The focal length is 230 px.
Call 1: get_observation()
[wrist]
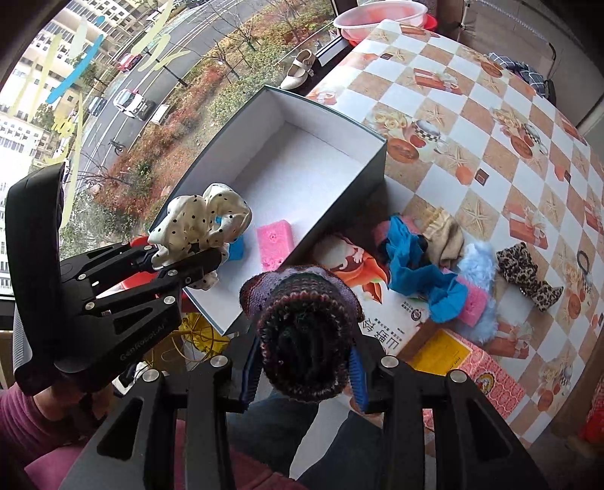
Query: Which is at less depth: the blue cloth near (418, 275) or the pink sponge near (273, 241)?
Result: The blue cloth
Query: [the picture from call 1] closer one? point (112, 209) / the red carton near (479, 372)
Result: The red carton near (479, 372)
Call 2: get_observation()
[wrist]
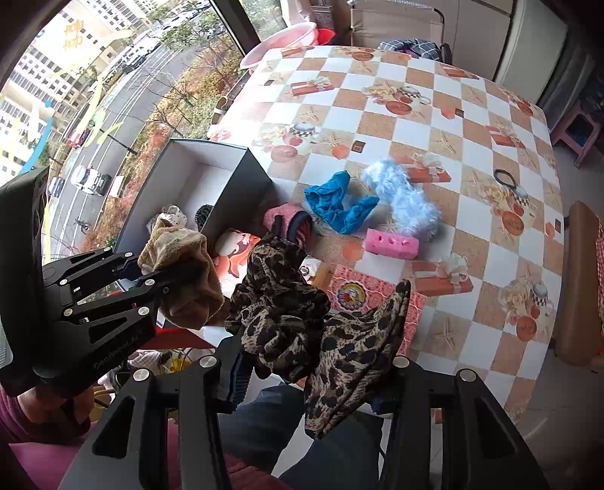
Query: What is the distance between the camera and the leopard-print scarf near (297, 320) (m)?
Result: Roughly 0.095 meters
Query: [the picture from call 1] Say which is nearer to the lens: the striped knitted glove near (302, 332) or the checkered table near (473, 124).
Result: The striped knitted glove
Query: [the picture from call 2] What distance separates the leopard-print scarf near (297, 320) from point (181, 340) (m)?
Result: Roughly 0.669 meters
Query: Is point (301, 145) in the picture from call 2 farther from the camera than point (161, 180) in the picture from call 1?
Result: No
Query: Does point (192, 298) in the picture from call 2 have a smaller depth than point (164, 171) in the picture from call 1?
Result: Yes
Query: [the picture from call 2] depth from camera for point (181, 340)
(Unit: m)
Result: Roughly 0.603 meters
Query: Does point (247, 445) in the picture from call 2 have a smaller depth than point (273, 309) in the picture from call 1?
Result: No
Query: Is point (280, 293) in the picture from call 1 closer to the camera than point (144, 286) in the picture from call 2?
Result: Yes
